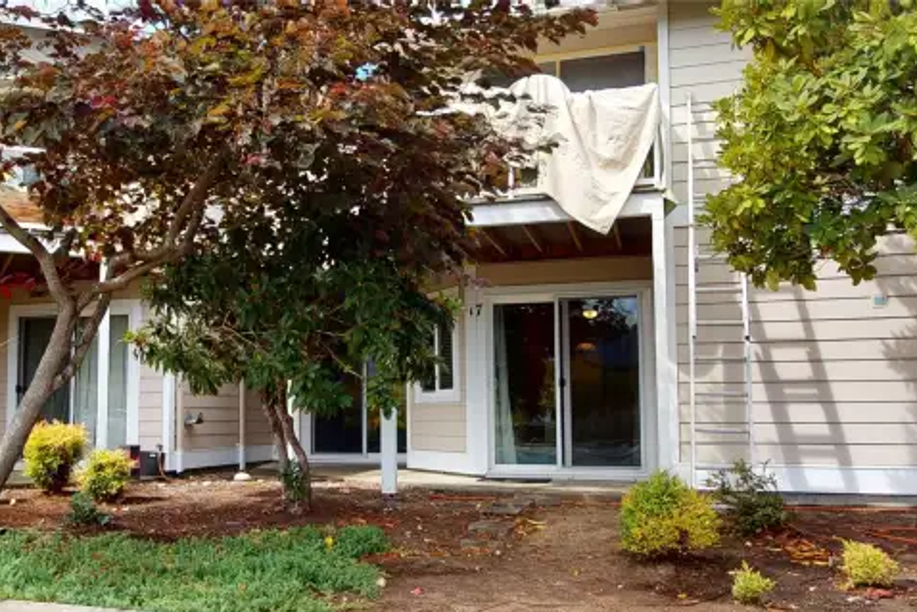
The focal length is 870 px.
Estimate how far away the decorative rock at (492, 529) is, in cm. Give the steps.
Edge pixels: (468, 527), (510, 528)
True size: about 35.1 cm
Size in pixels = sqrt((510 - 468)^2 + (528 - 527)^2) = 42 px
Depth = focal length * true size / size in pixels = 870 * 35.1 / 42 = 727.1 cm
